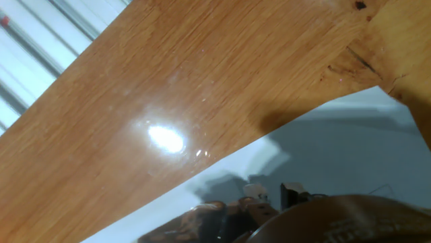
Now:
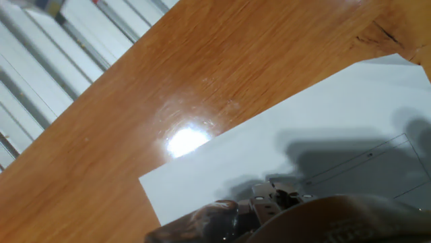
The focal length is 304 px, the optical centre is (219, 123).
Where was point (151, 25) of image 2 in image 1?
[77, 55]
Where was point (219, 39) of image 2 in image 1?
[165, 71]
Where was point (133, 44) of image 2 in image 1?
[55, 79]
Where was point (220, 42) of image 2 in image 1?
[166, 74]
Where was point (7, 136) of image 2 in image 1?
out of view
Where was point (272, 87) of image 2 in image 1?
[231, 129]
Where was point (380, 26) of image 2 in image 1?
[354, 53]
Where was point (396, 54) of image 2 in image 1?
[377, 87]
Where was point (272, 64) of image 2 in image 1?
[230, 101]
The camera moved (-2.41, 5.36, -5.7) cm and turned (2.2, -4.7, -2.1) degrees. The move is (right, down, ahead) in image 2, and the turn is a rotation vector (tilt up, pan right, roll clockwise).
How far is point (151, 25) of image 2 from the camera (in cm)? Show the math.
Match in image 1: (77, 55)
Lens distortion: small
Corrected for the turn = (77, 55) rotated by (-2.2, 4.7, 2.1) degrees = (110, 65)
Parallax in x = 110 - 151 = -41 px
Pixels from centre = 110 - 219 = -109 px
Depth = (focal length * move right - pixels from centre * move ahead) / parallax = (304 * (-2.41) - (-109) * (-5.7)) / (-41) = (-732.64 - 621.3) / (-41) = -1353.94 / (-41) = 33.0 cm
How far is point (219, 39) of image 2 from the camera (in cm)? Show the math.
Match in image 1: (165, 71)
Lens distortion: small
Corrected for the turn = (165, 71) rotated by (-2.2, 4.7, 2.1) degrees = (192, 82)
Parallax in y = 82 - 39 = 43 px
Pixels from centre = 82 - 123 = -41 px
Depth = (focal length * move down - pixels from centre * move ahead) / parallax = (304 * 5.36 - (-41) * (-5.7)) / 43 = (1629.44 - 233.7) / 43 = 1395.74 / 43 = 32.5 cm
